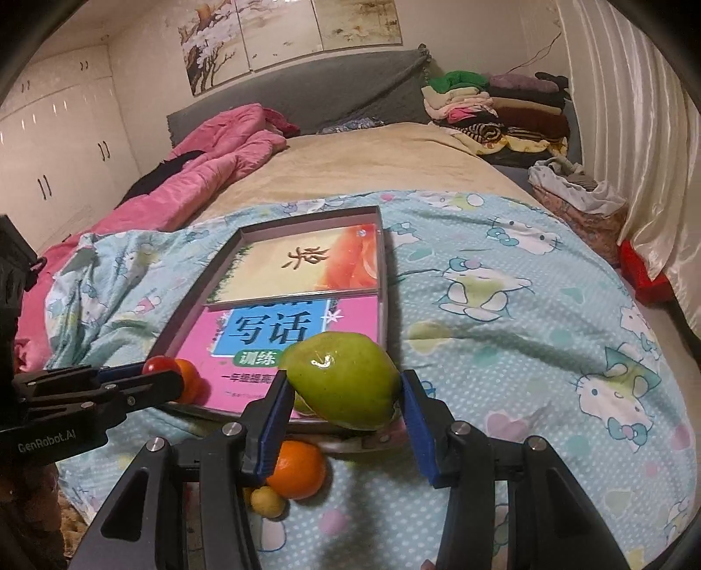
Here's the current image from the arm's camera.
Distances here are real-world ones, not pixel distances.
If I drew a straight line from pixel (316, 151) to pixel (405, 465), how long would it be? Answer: approx. 44.5 inches
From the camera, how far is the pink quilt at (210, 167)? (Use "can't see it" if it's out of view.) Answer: approx. 28.9 inches
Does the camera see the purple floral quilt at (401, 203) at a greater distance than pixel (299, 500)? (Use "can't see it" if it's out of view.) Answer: can't see it
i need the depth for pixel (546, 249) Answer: approx. 10.5 inches
